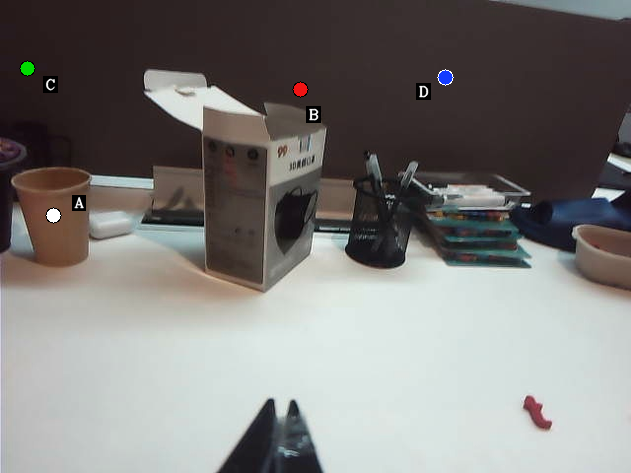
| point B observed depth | 68 cm. |
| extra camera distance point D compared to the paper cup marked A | 24 cm. |
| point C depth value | 62 cm. |
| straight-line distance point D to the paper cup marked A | 58 cm. |
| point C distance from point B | 38 cm. |
